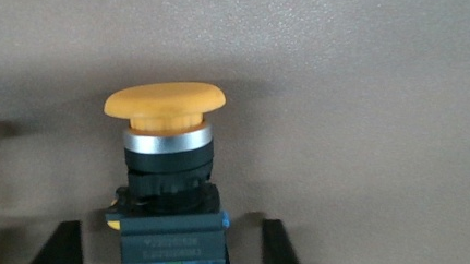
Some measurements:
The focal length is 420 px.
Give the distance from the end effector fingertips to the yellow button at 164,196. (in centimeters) 3.6
